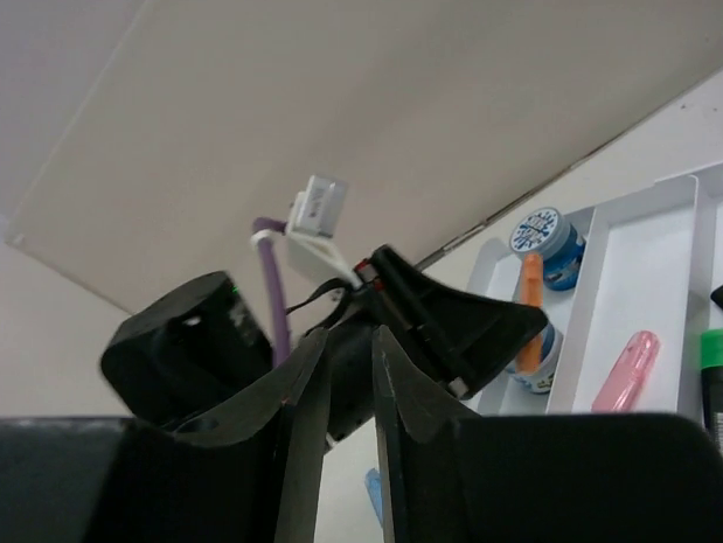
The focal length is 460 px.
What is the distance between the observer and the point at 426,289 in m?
0.276

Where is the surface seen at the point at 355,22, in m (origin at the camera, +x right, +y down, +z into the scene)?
(-0.007, -0.321, 0.596)

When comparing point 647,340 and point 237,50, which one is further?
point 237,50

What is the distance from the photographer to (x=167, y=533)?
45 millimetres

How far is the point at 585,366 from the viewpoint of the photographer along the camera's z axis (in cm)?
41.7

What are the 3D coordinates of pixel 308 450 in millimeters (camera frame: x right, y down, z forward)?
(-13, 45, 115)

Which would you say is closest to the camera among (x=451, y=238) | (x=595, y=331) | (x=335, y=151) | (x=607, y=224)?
(x=595, y=331)

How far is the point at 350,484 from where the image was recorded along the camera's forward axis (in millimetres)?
570

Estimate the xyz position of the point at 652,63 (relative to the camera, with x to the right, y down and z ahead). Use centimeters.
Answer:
(36.6, -26.2, 57.2)

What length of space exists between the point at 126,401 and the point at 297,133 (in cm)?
55.4

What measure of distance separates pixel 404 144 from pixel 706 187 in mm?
391

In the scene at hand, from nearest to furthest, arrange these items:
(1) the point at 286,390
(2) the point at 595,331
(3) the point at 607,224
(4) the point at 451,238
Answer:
(1) the point at 286,390 → (2) the point at 595,331 → (3) the point at 607,224 → (4) the point at 451,238

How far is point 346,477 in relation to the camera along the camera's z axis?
0.585 metres

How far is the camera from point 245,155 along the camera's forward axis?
737 millimetres

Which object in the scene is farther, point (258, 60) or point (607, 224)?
point (258, 60)

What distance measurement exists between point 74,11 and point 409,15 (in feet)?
1.519

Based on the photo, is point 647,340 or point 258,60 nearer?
point 647,340

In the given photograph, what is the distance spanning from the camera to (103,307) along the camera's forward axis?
97.2cm

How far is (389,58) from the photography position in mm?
619

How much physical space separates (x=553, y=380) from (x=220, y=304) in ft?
0.998

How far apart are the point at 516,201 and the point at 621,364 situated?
387 mm

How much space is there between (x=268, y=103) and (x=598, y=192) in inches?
18.43

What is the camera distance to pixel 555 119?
2.081 ft
